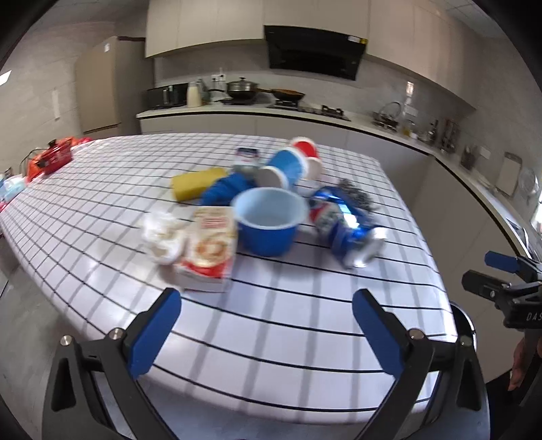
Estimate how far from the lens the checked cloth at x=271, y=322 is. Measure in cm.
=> roughly 18.1 cm
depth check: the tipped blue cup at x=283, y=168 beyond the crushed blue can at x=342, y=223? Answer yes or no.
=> yes
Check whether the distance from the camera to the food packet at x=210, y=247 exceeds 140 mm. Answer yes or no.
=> yes
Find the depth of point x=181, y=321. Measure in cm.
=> roughly 17.1 cm
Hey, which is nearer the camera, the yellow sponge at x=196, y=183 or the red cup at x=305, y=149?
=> the yellow sponge
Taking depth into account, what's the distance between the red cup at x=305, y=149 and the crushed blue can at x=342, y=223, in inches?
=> roughly 8.9 in
